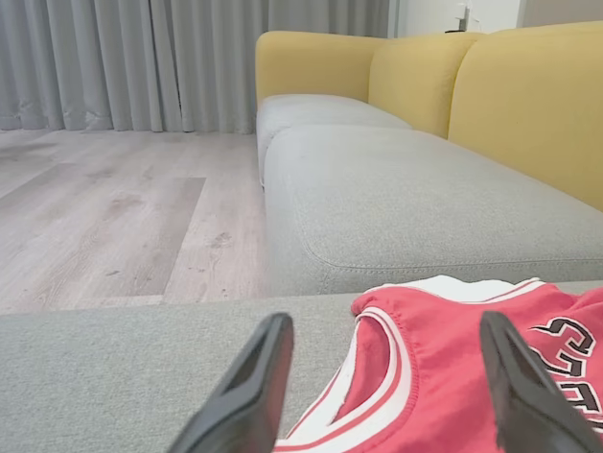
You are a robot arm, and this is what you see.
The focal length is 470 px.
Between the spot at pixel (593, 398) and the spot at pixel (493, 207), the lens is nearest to the spot at pixel (593, 398).
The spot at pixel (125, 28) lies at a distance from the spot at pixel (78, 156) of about 112.9 centimetres.
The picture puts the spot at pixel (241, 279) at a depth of 130.0 centimetres.
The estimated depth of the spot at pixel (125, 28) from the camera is 343.9 centimetres.
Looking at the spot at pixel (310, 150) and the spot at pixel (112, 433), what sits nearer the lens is the spot at pixel (112, 433).
